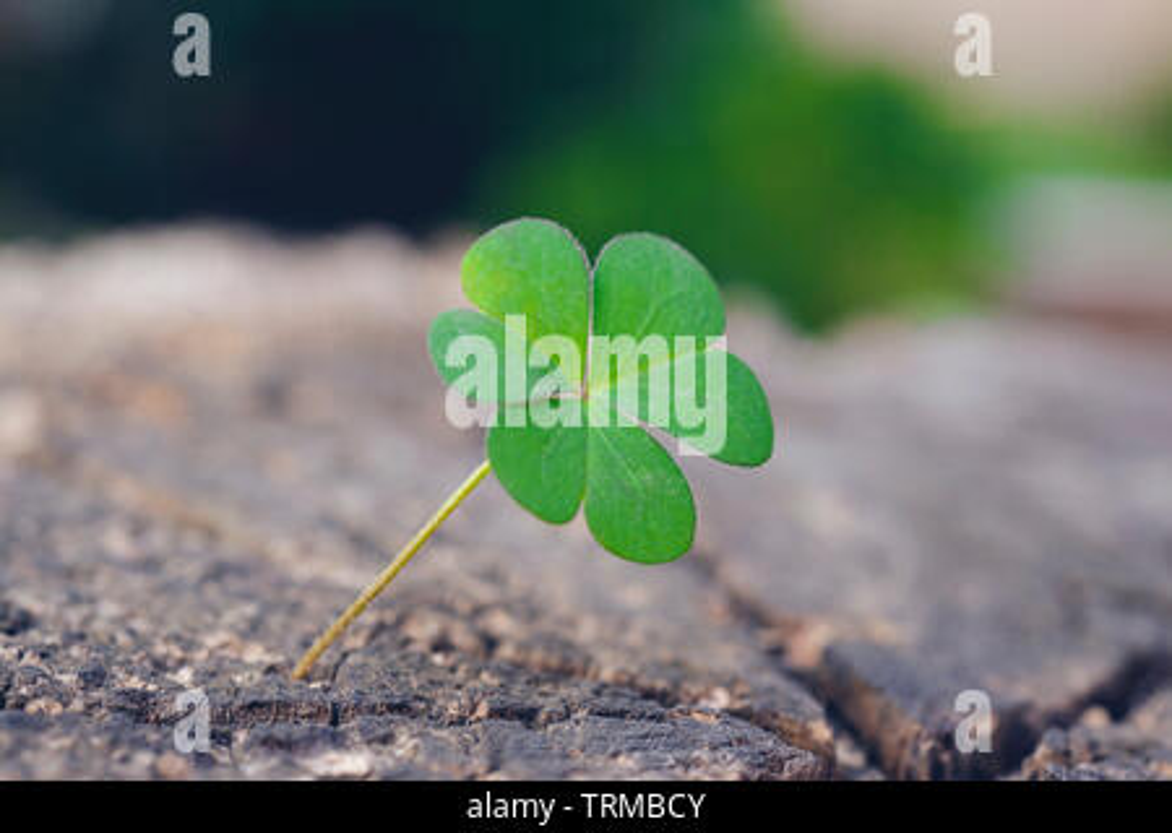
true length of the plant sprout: 1.6 inches
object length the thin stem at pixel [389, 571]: 0.8 inches
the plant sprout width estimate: 1.0 inches
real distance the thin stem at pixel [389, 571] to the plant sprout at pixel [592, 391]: 0.7 inches
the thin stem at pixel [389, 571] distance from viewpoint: 4.6 inches
